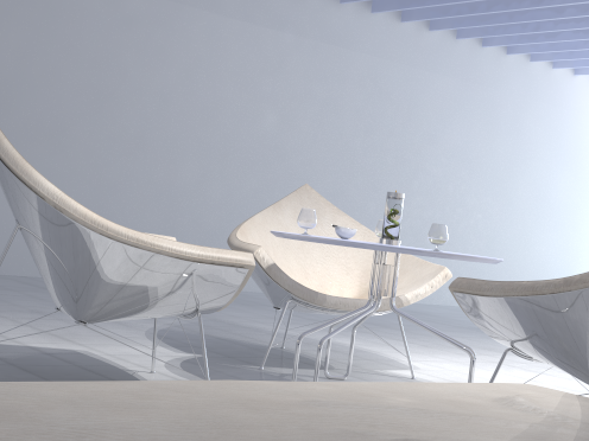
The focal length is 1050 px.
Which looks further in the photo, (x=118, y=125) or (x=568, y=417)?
(x=118, y=125)

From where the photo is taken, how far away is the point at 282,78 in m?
8.44

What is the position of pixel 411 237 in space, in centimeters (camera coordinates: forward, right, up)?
(941, 105, -15)

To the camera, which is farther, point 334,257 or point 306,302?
point 334,257

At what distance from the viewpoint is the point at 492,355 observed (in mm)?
5644

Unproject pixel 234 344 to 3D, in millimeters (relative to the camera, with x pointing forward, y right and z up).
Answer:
(4781, -266, -555)

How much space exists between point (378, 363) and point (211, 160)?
3.72 m

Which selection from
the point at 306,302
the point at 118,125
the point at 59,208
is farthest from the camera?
the point at 118,125

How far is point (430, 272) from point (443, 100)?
17.7ft

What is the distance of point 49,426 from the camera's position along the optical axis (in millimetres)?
755

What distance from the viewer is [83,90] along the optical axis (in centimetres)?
744

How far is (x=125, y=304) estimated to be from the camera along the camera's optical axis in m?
3.02

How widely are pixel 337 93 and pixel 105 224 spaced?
608 centimetres

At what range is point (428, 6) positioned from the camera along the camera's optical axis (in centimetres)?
840

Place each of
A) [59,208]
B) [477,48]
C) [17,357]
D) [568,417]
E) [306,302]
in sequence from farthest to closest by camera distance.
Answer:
[477,48] → [306,302] → [17,357] → [59,208] → [568,417]

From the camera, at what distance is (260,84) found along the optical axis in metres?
8.32

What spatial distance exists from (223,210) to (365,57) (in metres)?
1.90

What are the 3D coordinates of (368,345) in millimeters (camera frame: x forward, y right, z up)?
(5394, 381, -639)

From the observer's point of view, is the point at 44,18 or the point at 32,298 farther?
the point at 44,18

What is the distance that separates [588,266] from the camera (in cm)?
1097

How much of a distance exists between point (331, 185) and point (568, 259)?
3254 millimetres

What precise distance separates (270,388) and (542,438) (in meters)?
0.28

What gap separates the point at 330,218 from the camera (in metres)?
4.76
